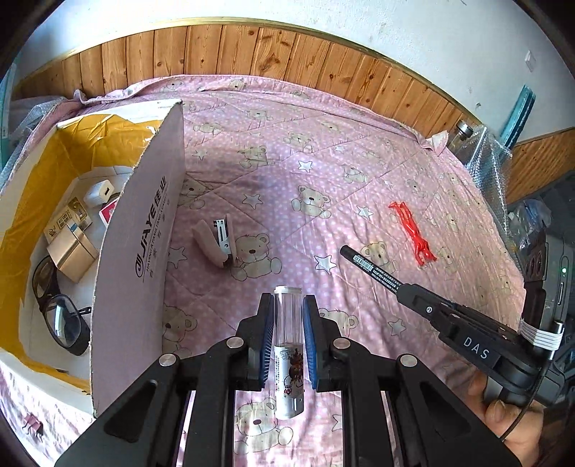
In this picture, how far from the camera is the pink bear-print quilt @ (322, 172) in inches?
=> 14.5
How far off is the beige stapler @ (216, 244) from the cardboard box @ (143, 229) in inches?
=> 3.5
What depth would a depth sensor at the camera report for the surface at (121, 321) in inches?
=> 4.0
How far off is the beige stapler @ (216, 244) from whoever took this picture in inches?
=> 9.0
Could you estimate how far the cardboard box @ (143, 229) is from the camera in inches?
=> 6.0
